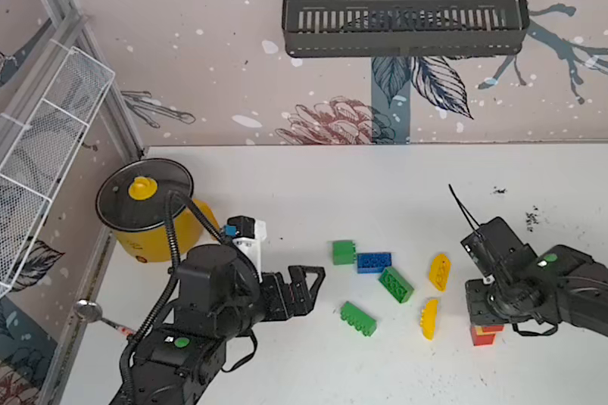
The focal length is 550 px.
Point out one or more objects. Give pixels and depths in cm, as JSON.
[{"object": "white wire mesh basket", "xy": [78, 89], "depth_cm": 108.1}, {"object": "green long lego brick", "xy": [397, 286], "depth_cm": 97.9}, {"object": "blue lego brick", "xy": [367, 263], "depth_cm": 101.5}, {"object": "black hanging wire basket", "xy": [484, 14], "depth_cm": 95.4}]
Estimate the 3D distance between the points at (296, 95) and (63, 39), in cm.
43.9
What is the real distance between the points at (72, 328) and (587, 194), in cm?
104.6
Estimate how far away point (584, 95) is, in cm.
118.5
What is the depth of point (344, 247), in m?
1.033
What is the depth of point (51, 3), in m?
0.965
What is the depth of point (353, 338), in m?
0.942
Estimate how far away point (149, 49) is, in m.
1.090
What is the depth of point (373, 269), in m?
1.013
